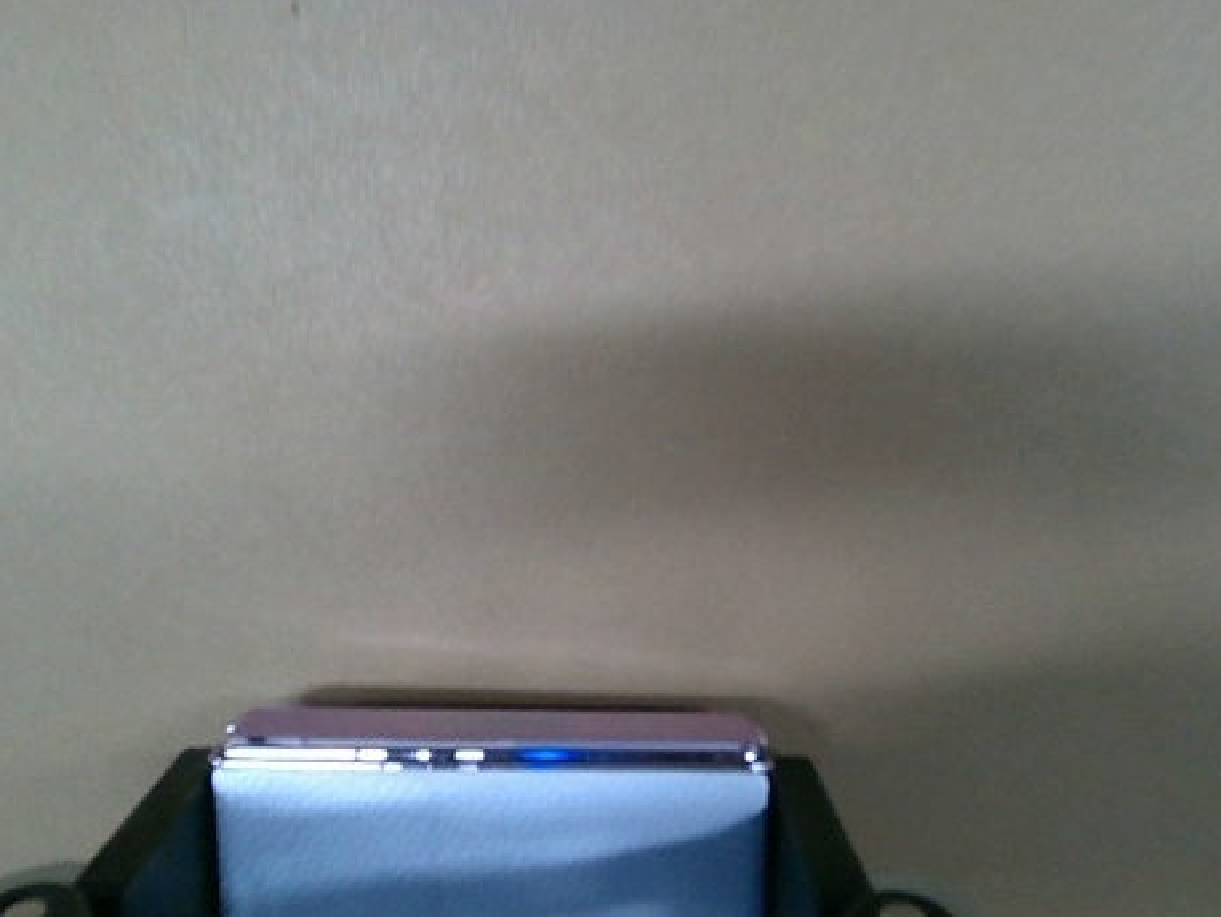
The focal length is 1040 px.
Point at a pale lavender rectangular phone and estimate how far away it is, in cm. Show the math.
Location: (470, 881)
Edge pixels: (222, 879), (761, 879)
Size in the image = 761 − 222 = 539 px
Physical size ≈ 7.0 cm
Distance = focal length × physical size ÷ size in the image = 1040 × 7.0 ÷ 539 = 13.5 cm
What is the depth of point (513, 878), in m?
0.133
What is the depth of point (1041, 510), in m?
0.142
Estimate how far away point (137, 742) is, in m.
0.157
